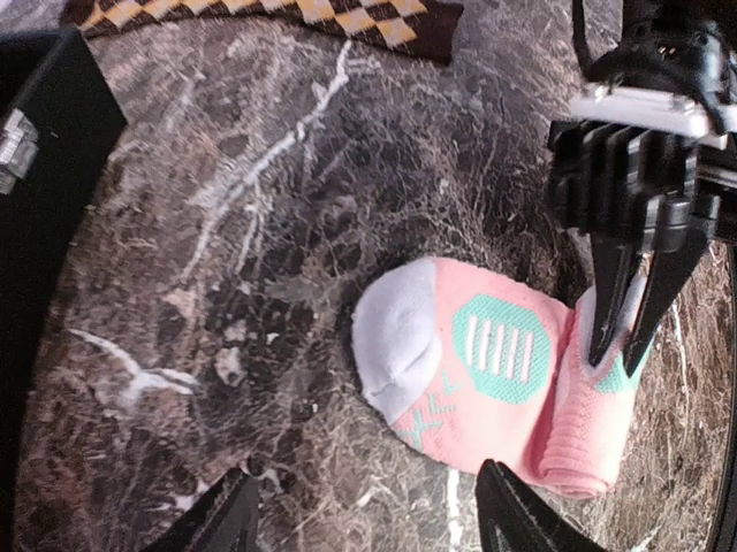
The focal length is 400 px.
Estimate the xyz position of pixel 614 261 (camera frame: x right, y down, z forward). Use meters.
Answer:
(0.102, -0.006, 0.135)

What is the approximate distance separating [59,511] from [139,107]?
0.22m

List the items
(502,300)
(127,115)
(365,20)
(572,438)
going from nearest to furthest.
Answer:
(572,438)
(502,300)
(127,115)
(365,20)

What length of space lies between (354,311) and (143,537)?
0.14m

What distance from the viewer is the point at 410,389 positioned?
0.480 feet

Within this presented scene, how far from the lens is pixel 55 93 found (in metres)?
0.12

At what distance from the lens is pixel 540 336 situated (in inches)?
6.53

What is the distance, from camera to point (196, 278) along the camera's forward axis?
170 millimetres

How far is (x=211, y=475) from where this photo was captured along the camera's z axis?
14.6cm

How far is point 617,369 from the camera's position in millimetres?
143

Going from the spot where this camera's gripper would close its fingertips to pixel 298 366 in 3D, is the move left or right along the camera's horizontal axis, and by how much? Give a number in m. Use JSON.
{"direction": "left", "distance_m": 0.028}

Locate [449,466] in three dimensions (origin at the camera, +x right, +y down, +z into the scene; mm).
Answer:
(41, 84, 160)

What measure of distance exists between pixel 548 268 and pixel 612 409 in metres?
0.08

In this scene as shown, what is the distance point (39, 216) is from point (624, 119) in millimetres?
212

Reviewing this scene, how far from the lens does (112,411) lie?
0.15 m

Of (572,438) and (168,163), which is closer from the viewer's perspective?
(572,438)

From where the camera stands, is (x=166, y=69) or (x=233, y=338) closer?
(x=233, y=338)

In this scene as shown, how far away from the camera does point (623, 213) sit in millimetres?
68

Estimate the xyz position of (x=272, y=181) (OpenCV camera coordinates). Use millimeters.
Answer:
(-43, -48, 188)

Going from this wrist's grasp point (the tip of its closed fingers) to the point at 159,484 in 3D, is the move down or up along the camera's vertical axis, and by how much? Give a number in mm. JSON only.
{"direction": "down", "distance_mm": 36}

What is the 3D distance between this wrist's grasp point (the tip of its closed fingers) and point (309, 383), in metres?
0.08

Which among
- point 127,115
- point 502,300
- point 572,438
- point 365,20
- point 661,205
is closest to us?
point 661,205

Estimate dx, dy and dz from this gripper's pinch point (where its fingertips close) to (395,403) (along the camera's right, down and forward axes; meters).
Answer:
(0.012, -0.005, 0.058)

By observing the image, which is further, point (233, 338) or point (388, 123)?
point (388, 123)

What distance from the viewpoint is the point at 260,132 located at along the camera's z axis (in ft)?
0.64

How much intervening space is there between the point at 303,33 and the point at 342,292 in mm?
174

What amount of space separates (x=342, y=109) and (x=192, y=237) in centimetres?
10.6
